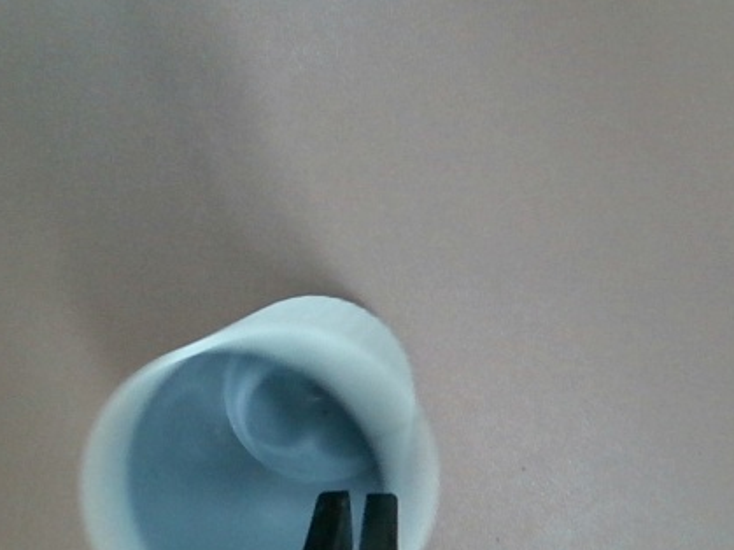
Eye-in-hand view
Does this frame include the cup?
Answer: Yes
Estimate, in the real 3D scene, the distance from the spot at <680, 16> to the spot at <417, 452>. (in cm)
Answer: Roughly 20.5 centimetres
